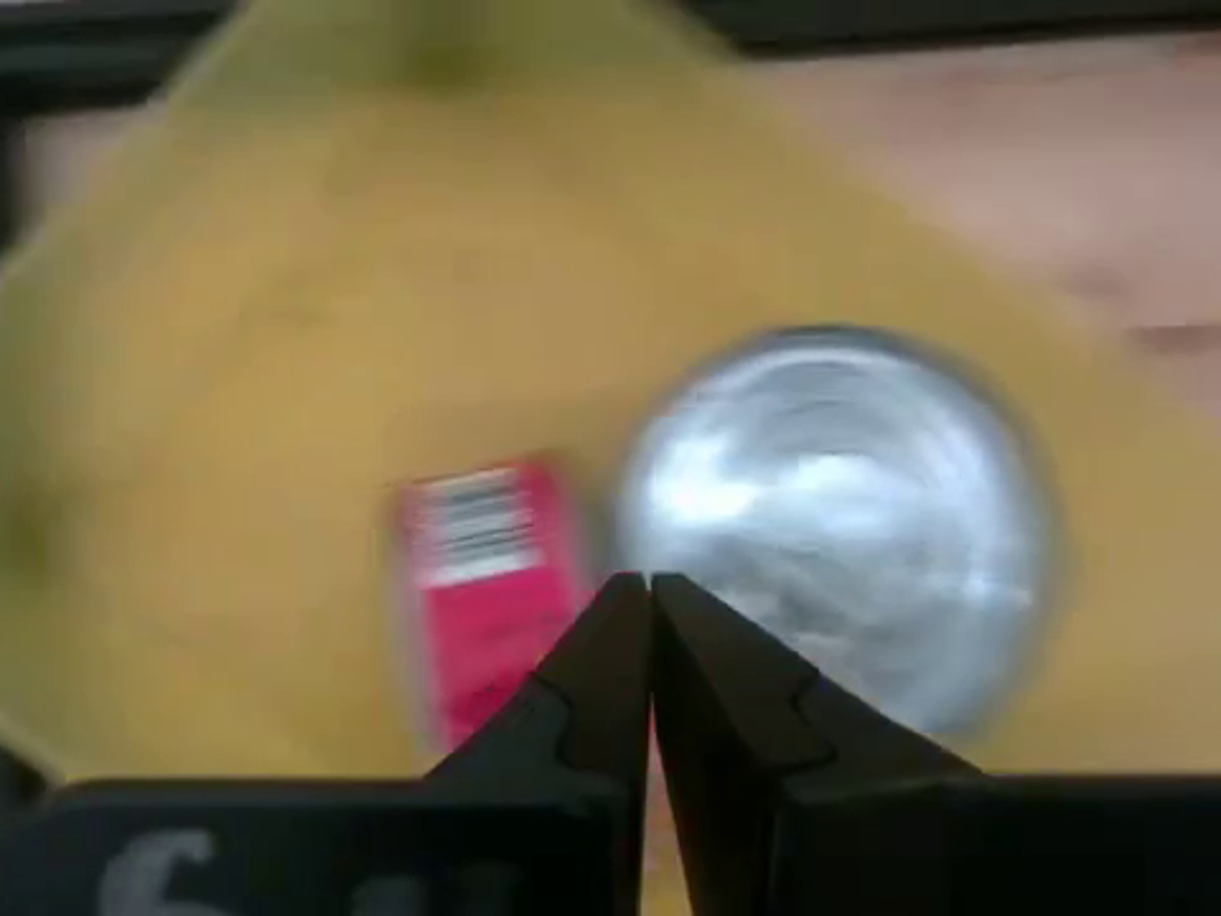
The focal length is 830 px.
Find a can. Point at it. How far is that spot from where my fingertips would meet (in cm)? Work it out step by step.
Where the fingertips would meet: at (657, 609), depth ≈ 11.0 cm
Can: at (833, 487), depth ≈ 16.2 cm
Ahead = object depth - fingertip depth = 16.2 - 11.0 = 5.2 cm
Right of the fingertips ≈ 4.0 cm
Down from the fingertips ≈ -1.5 cm
Distance = √(ahead² + right² + down²) = √(5.2² + 4.0² + (-1.5)²) = 6.7 cm
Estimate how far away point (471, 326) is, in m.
0.22
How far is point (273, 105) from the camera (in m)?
0.21
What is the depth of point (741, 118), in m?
0.24
